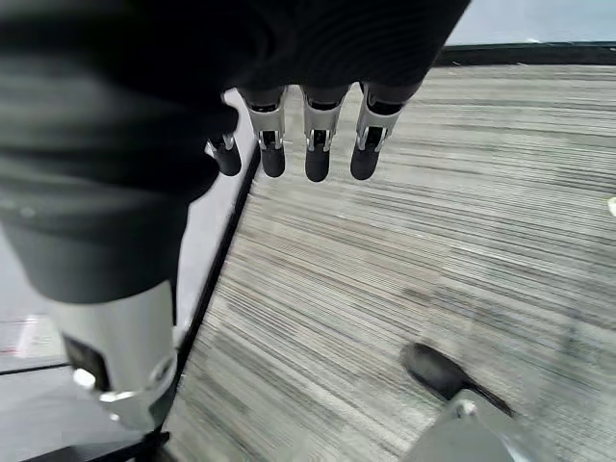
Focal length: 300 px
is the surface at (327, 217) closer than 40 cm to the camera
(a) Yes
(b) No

(b)

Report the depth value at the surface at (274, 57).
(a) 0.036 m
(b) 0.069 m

(b)

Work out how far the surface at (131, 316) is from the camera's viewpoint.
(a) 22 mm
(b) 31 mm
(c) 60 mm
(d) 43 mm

(c)

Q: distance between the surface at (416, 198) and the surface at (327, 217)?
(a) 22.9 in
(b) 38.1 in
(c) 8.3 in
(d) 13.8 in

(c)

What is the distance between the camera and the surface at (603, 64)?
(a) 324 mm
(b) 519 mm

(b)

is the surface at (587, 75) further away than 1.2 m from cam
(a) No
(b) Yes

(a)

